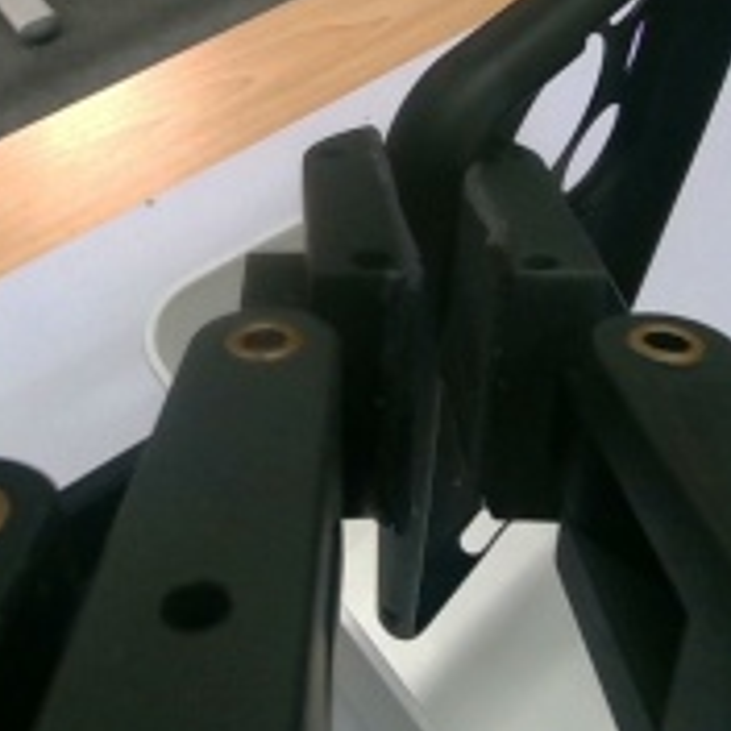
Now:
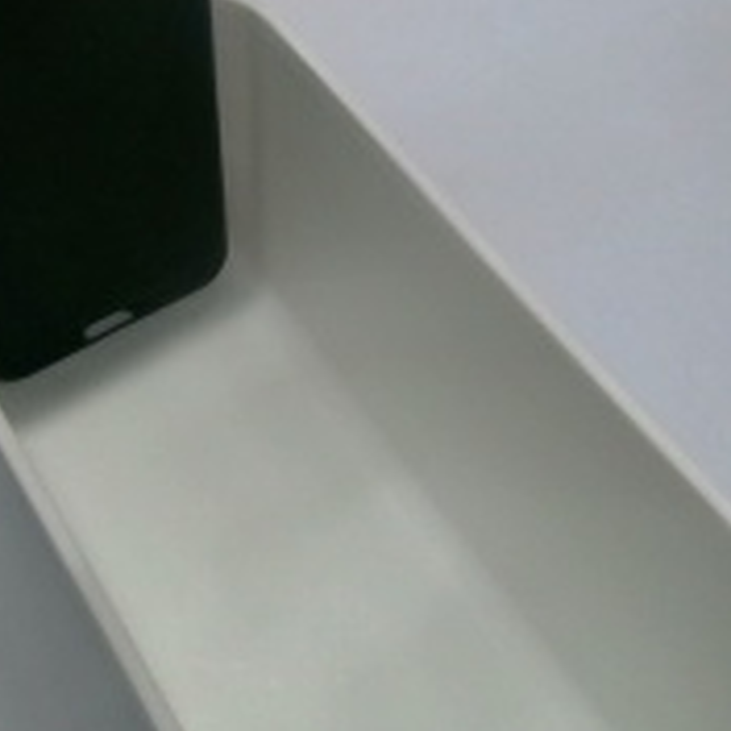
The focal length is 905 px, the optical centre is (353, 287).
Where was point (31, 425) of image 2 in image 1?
hidden
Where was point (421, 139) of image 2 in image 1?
hidden
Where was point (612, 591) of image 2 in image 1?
out of view
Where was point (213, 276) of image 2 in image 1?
hidden
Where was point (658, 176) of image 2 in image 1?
out of view
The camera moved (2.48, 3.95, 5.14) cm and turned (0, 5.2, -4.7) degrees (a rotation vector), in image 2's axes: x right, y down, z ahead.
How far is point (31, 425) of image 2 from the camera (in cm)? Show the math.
Match in image 1: hidden, so can't triangulate
Depth by eye ≈ 24.4 cm
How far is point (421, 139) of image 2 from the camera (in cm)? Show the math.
Match in image 1: hidden, so can't triangulate
Depth by eye ≈ 32.8 cm
